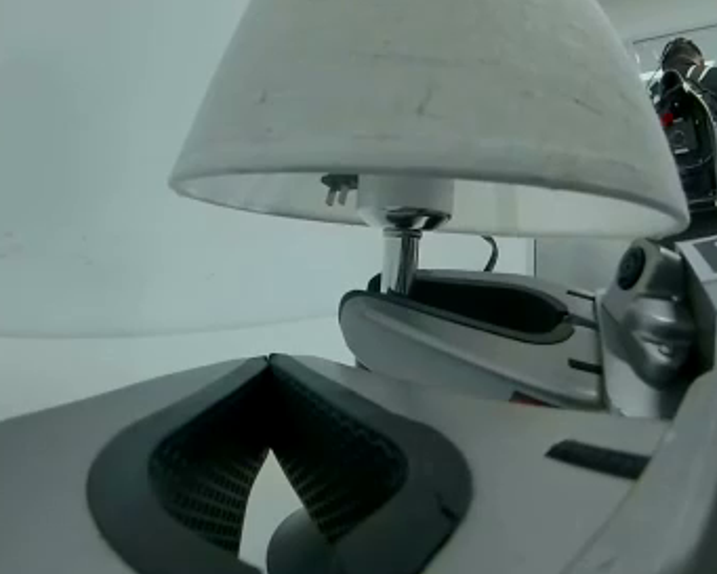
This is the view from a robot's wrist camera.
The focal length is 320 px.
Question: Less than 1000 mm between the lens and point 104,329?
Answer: yes

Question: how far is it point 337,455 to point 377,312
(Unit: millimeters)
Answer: ~61 mm

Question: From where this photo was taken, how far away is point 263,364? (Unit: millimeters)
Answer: About 104 mm from the camera.

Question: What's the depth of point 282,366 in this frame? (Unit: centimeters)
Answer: Somewhere near 10.2 cm.

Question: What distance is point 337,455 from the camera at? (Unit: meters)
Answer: About 0.081 m from the camera.

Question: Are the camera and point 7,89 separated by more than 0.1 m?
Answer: yes

